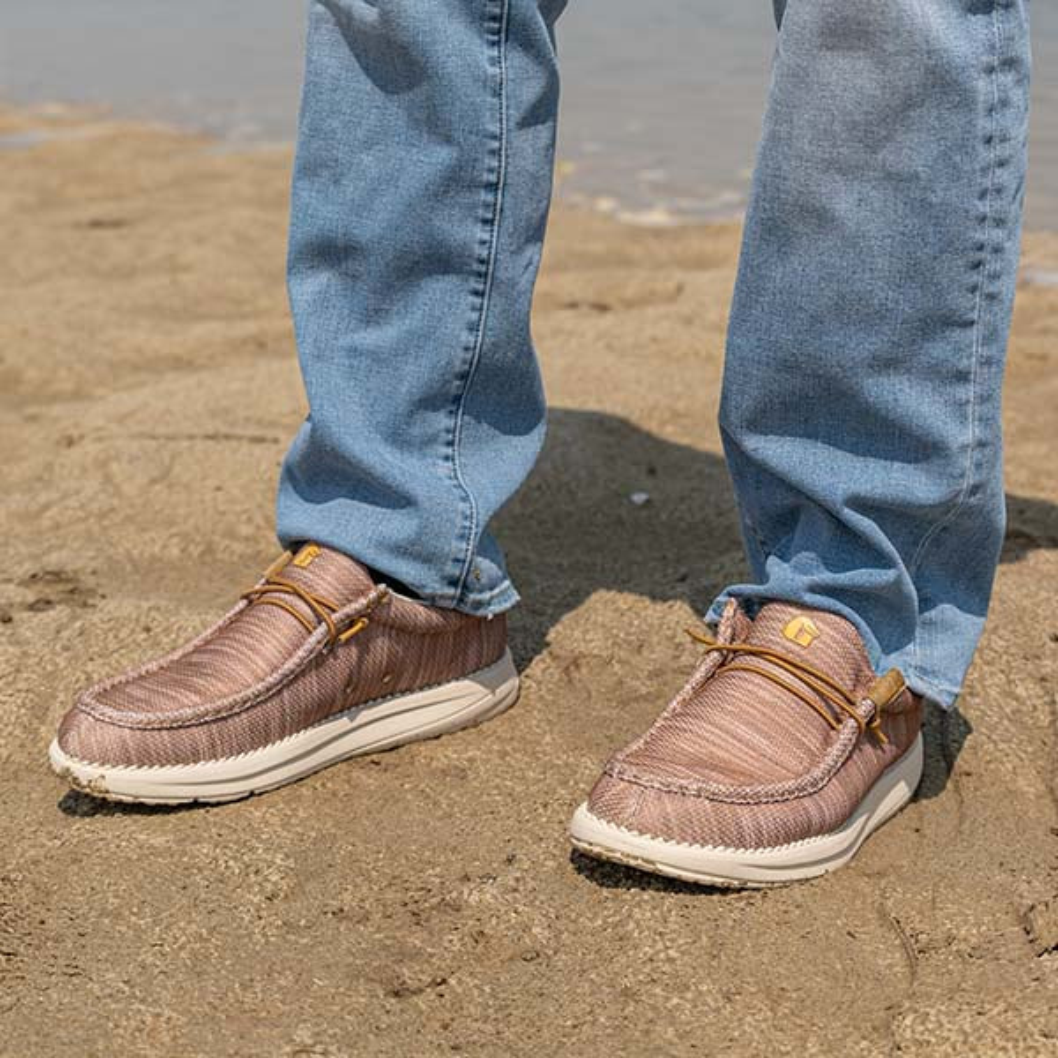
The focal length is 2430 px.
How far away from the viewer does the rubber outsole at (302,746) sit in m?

~1.4 metres

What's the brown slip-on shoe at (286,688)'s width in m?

~0.1 metres

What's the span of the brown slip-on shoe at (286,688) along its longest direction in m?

~0.3 metres

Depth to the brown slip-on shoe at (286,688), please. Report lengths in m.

~1.4 metres

